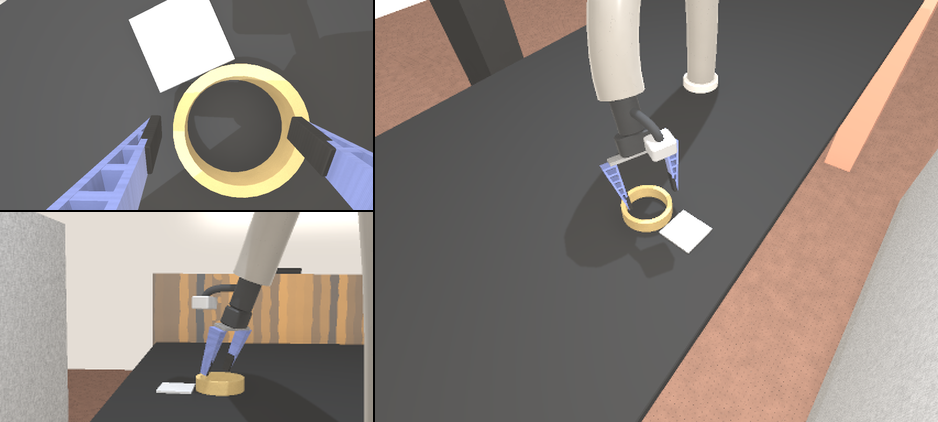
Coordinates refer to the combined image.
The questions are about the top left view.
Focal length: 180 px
Guess how far the spot at pixel [31, 50] is from the lens. Answer: 16.3 cm.
Less than 23 cm between the lens and the tile at [181, 40]? Answer: Yes.
Depth reading at the spot at pixel [214, 97]? Answer: 14.9 cm.
From the camera, how far is the spot at pixel [171, 197]? Answer: 15.5 cm.
From the camera, how far is the spot at pixel [284, 27]? Answer: 14.3 cm.
